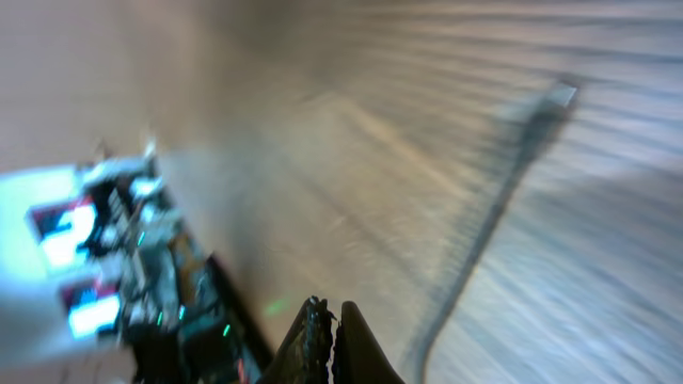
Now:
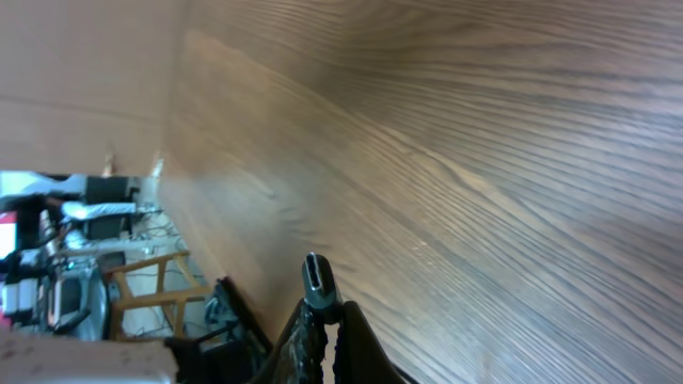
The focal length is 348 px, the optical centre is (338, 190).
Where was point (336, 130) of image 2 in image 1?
[248, 81]
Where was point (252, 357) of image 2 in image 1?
[232, 339]
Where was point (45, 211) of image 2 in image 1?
[114, 191]
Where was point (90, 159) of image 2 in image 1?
[82, 148]
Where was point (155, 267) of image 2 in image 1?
hidden
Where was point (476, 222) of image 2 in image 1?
[388, 190]
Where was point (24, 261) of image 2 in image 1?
[105, 237]
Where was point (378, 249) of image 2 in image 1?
[305, 226]
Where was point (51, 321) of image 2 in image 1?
[137, 285]
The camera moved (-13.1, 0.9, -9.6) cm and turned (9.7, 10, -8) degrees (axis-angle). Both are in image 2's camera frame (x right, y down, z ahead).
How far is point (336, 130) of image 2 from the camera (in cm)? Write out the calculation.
Match in image 1: (248, 81)
Lens distortion: small
Corrected for the turn = (248, 81) rotated by (-9.7, -10, 8) degrees = (198, 123)
Disparity in x = 198 − 336 = -138 px
Pixels from centre = 198 − 338 = -140 px
Depth = (focal length × move right − pixels from centre × move ahead) / disparity = (348 × (-13.1) − (-140) × (-9.6)) / (-138) = (-4558.8 − 1344) / (-138) = -5902.8 / (-138) = 42.8 cm
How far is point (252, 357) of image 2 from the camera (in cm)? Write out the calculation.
Match in image 1: (232, 339)
Lens distortion: small
Corrected for the turn = (232, 339) rotated by (-9.7, -10, 8) degrees = (118, 407)
Disparity in x = 118 − 252 = -134 px
Pixels from centre = 118 − 338 = -220 px
Depth = (focal length × move right − pixels from centre × move ahead) / disparity = (348 × (-13.1) − (-220) × (-9.6)) / (-134) = (-4558.8 − 2112) / (-134) = -6670.8 / (-134) = 49.8 cm
